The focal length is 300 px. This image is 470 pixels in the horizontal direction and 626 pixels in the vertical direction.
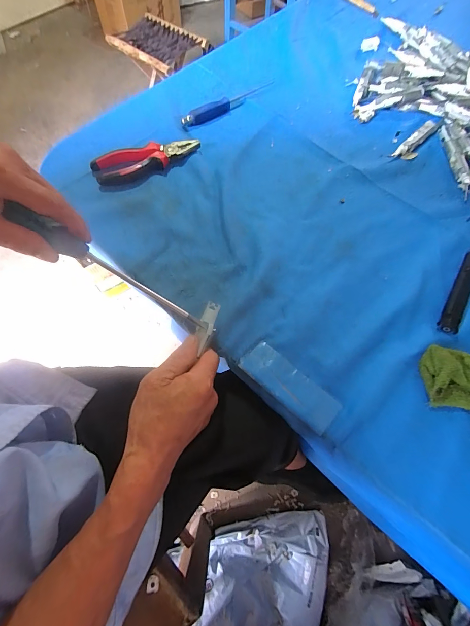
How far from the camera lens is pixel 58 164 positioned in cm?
45.4

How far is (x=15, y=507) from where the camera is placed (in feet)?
0.85

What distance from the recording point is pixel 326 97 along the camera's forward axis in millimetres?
540

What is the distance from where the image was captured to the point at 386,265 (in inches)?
15.71

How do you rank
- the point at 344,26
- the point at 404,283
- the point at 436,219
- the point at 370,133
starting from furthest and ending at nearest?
1. the point at 344,26
2. the point at 370,133
3. the point at 436,219
4. the point at 404,283

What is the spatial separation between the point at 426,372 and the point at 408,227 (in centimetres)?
21.0

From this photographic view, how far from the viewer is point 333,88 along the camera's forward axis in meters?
0.55

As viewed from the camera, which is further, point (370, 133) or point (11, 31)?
point (11, 31)

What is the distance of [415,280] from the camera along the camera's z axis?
0.39 metres

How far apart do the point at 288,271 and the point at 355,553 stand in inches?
30.76

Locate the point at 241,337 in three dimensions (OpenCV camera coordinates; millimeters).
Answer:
(7, 29, 352)

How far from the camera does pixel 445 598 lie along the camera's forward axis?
63.1 cm

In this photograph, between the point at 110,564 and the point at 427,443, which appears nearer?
the point at 110,564

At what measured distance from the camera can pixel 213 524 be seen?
0.79m

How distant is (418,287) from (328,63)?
1.635ft

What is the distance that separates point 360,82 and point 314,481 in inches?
31.75

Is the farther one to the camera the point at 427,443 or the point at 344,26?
the point at 344,26

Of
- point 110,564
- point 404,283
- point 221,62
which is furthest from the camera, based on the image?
point 221,62

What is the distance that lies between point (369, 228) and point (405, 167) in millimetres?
142

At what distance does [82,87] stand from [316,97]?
160.5 centimetres

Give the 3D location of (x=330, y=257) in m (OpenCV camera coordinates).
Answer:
(0.127, -0.074, 0.402)

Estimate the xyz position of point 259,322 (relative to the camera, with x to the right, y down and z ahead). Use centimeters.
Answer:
(3.0, 1.1, 36.2)

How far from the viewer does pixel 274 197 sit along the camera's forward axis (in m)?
0.44
